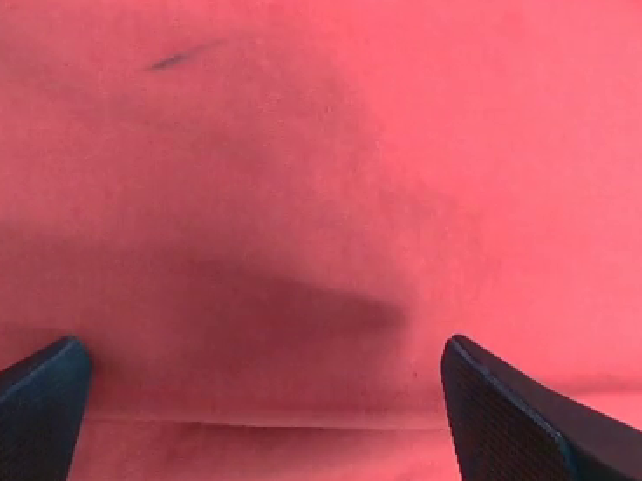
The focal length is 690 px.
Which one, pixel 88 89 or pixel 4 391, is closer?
pixel 4 391

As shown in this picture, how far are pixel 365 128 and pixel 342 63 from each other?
0.049 ft

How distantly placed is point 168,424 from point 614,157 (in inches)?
5.01

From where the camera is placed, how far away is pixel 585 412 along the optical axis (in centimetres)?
10.0

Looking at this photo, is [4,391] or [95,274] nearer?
[4,391]

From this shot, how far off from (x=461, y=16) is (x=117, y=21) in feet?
0.241

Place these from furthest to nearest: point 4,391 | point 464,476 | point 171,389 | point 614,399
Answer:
point 614,399
point 171,389
point 464,476
point 4,391

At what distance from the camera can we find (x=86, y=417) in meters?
0.154

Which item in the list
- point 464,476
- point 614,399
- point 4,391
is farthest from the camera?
point 614,399

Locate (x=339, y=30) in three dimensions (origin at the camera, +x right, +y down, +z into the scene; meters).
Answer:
(0.004, -0.044, 0.147)

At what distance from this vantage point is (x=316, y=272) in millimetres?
160

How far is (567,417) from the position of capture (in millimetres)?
98

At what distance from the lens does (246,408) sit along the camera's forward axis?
0.536 ft

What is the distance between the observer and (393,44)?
0.494 ft

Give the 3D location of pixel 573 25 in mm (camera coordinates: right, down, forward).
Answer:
(57, -49, 160)

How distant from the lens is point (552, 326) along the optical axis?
0.595ft

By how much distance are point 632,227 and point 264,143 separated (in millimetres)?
99

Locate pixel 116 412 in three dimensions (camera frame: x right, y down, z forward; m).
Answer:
(-0.048, 0.040, 0.156)

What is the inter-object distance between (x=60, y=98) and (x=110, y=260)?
35mm

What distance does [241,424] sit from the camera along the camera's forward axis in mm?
164

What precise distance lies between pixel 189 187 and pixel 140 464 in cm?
6.9

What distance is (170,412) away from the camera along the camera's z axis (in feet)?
0.521
